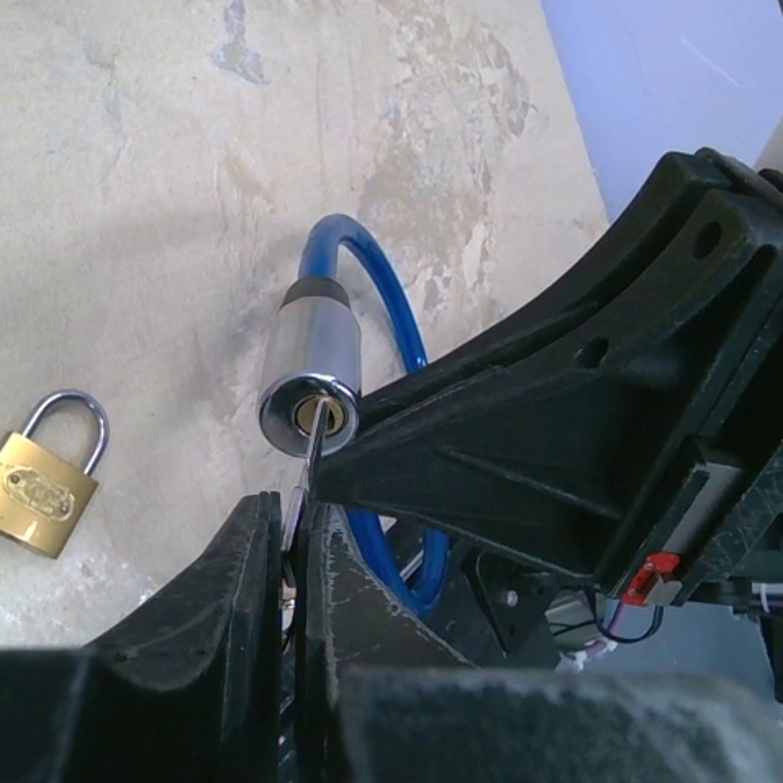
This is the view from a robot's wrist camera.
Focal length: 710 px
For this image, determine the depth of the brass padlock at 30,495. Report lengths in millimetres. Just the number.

238

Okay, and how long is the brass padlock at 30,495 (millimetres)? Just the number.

58

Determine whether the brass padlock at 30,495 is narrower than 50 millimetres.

Yep.

